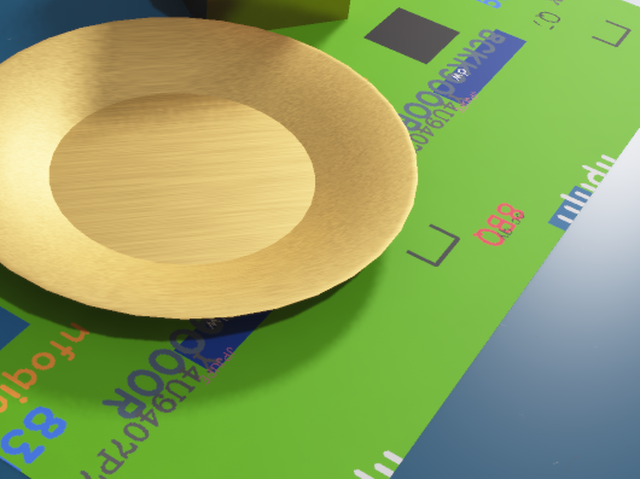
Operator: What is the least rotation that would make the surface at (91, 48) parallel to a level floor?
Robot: about 20 deg
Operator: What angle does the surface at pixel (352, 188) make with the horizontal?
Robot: about 20 deg
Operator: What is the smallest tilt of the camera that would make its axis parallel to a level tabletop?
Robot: about 43 deg
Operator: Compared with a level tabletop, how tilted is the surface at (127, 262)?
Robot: about 19 deg
